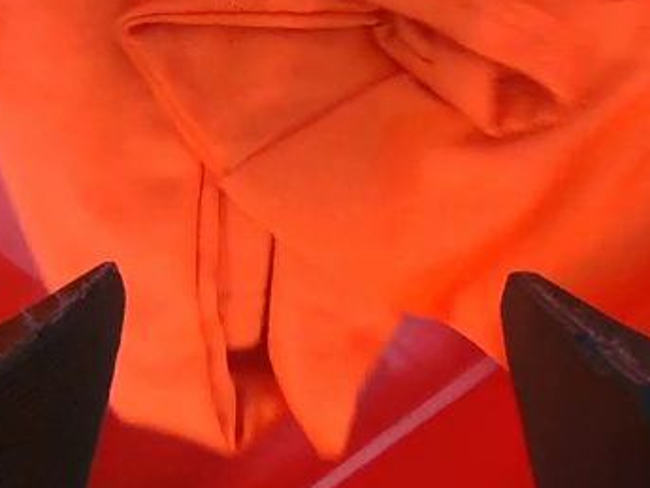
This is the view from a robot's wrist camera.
1. Is the point at (330, 89) further away from the camera than the point at (460, 449)? True or false?
false
2. How far does the camera sit from the point at (149, 462)? Reply in plain English.
Somewhere near 259 millimeters.
3. How far into the scene is the point at (140, 125), counting from the camera? Reply in plain English.
It's about 183 millimeters away.
4. please estimate depth for the point at (539, 308)
Reply in plain English.
124 millimeters from the camera.
5. The point at (257, 421) nearer to the lens than the point at (151, 270)? True or false?
false
6. Find the distance between the point at (330, 89) and the point at (140, 125). Reply in plain English.
It comes to 48 millimeters.
